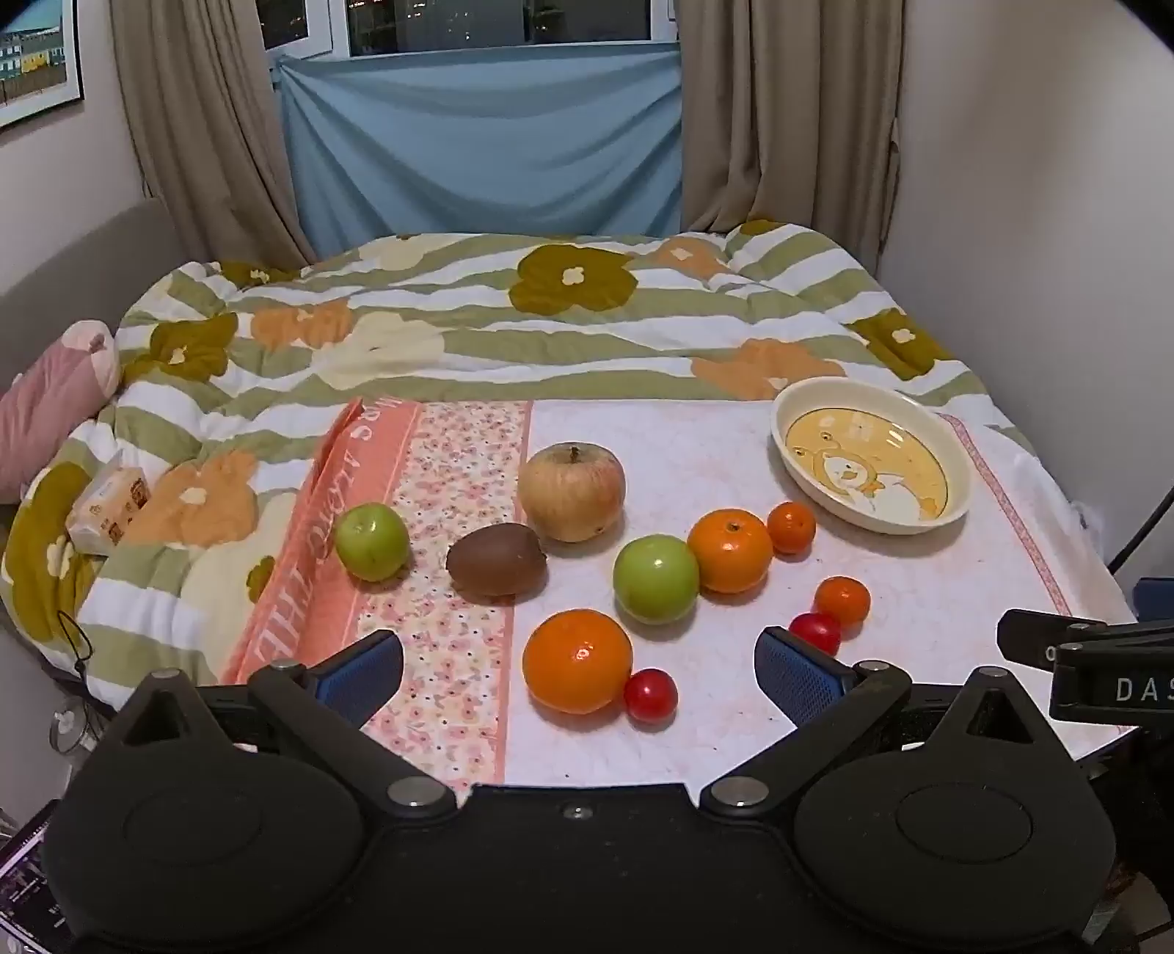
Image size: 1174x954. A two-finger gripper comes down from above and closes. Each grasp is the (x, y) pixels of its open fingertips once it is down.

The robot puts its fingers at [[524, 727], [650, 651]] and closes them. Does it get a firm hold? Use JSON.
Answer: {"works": true}

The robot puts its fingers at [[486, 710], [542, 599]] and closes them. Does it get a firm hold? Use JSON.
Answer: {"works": false, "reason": "slips"}

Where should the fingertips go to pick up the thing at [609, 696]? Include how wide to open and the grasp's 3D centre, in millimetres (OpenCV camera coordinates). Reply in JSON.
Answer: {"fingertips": [[577, 741], [622, 622]], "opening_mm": 82, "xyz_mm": [13, 96, 305]}

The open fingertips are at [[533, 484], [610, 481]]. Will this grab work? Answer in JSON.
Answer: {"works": false, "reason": "too_narrow"}

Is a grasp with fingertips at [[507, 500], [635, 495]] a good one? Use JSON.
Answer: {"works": true}

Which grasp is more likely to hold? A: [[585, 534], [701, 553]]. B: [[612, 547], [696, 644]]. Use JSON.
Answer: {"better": "B", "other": "slips"}

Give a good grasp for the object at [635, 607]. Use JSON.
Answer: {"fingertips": [[596, 583], [712, 600]]}

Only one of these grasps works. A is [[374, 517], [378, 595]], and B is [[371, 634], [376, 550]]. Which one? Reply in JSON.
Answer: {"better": "A", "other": "finger_hits_object"}

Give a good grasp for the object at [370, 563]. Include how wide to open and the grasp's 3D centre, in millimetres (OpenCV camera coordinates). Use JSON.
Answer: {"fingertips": [[335, 567], [419, 536]], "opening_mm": 66, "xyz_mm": [-143, 29, 370]}

